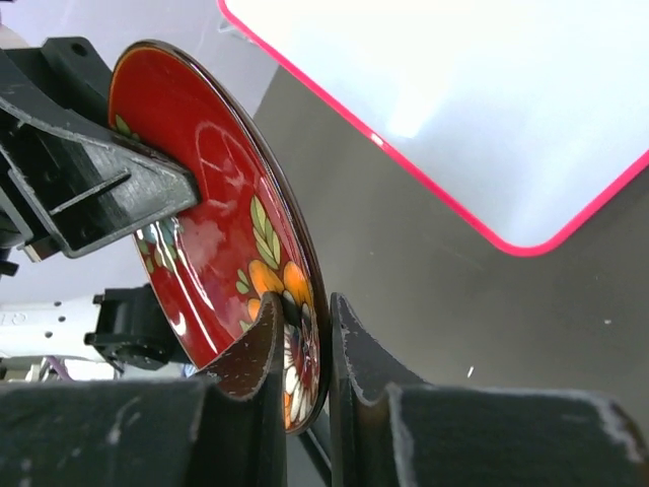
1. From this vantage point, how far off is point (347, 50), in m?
About 0.26 m.
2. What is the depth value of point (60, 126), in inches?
About 6 in.
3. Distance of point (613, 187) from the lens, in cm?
About 22 cm.
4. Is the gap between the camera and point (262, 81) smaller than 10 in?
No.
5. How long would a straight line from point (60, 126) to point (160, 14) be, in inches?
About 22 in.
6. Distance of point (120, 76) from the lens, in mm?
About 159 mm.
